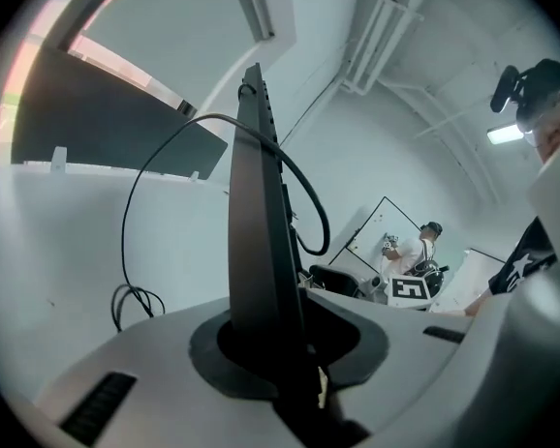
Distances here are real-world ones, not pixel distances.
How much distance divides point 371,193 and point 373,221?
0.486 meters

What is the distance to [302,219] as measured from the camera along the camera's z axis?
216.5 centimetres

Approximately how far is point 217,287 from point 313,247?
209.7 cm

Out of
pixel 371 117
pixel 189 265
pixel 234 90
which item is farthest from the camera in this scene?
pixel 371 117

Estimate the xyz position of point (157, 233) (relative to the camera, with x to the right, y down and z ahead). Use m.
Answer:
(-0.276, 0.024, 0.276)

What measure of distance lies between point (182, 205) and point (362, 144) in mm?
2355

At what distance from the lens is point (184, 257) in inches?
11.10

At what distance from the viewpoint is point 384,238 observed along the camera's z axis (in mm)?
1818

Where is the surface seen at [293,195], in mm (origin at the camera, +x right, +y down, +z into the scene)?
(190, -410, 2089)

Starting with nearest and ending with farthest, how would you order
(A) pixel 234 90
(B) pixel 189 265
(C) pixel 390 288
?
(C) pixel 390 288 < (B) pixel 189 265 < (A) pixel 234 90

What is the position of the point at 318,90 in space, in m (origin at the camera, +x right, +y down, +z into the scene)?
(0.441, -1.577, 1.311)

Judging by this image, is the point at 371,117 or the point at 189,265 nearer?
the point at 189,265

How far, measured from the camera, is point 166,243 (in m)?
0.275

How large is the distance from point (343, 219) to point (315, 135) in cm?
130.6

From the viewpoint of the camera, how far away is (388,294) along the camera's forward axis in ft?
0.557

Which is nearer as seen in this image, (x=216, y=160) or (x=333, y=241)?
(x=216, y=160)

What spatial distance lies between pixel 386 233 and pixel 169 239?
2.322 meters

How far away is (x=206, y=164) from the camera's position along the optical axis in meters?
0.653

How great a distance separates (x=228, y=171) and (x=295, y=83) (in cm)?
89.3

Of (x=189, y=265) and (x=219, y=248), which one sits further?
(x=219, y=248)

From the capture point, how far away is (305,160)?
195.3cm

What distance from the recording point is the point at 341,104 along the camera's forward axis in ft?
5.537

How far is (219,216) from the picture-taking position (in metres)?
0.556
